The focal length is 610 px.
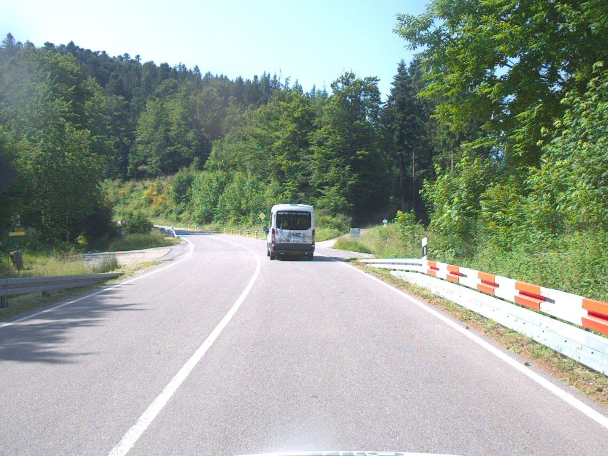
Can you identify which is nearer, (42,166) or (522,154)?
(522,154)

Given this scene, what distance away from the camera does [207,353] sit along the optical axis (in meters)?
7.47

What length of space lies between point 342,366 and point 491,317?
13.6 ft

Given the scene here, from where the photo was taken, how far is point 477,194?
1943 centimetres

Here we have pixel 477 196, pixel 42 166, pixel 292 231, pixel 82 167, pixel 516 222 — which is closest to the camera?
pixel 516 222

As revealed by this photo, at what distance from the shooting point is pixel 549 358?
698cm

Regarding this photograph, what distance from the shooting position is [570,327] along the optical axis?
7.22 meters

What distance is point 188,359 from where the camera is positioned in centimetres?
716

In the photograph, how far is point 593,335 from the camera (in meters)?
6.65

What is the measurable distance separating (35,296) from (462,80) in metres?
12.6

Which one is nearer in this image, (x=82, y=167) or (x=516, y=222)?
(x=516, y=222)

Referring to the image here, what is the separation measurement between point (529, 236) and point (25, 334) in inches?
414

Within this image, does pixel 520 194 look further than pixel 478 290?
Yes

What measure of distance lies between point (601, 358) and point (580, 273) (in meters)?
3.55

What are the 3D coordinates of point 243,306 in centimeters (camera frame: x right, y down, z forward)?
(-116, 143, 1189)

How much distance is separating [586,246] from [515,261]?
341 centimetres

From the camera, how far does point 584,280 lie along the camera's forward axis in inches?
387

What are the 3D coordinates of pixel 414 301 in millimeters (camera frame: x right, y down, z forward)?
(2298, 1447, 12695)

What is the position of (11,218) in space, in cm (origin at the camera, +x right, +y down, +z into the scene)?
(-1245, -39, 2651)

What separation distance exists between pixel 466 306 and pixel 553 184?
3566mm

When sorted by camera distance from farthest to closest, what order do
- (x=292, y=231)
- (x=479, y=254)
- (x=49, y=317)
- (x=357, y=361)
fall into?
(x=292, y=231)
(x=479, y=254)
(x=49, y=317)
(x=357, y=361)

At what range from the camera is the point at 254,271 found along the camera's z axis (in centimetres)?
2056

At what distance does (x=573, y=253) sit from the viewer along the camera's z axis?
11346 millimetres
